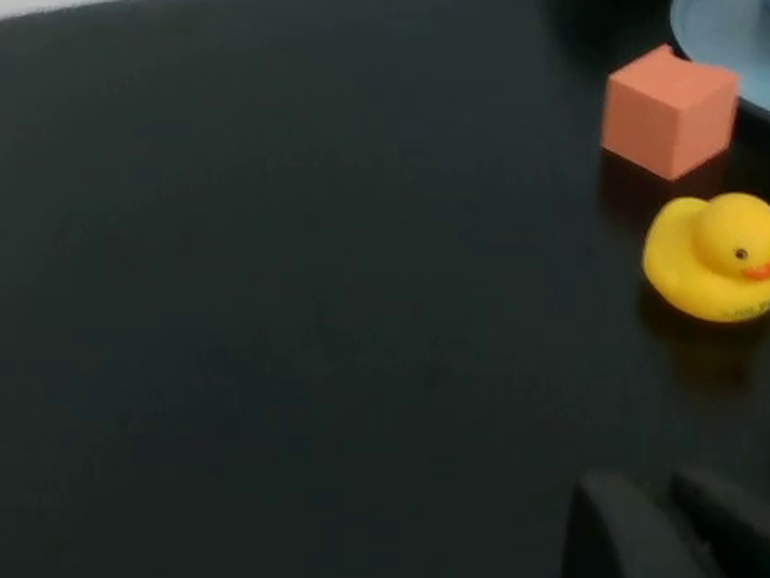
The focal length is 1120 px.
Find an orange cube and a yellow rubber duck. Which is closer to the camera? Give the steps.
Orange cube: pixel (669, 111), depth ≈ 48.3 cm
Yellow rubber duck: pixel (719, 259), depth ≈ 41.8 cm
Comparison: 41.8 < 48.3
Answer: yellow rubber duck
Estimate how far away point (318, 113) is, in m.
0.570
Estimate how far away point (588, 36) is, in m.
0.599
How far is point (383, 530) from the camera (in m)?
0.368
